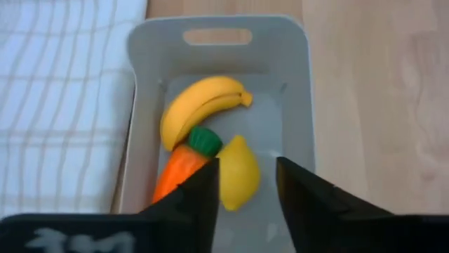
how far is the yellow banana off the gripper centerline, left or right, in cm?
left 3
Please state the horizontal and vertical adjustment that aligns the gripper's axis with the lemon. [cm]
left 0 and down 4
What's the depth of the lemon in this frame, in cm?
18
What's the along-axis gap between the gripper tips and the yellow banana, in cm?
10
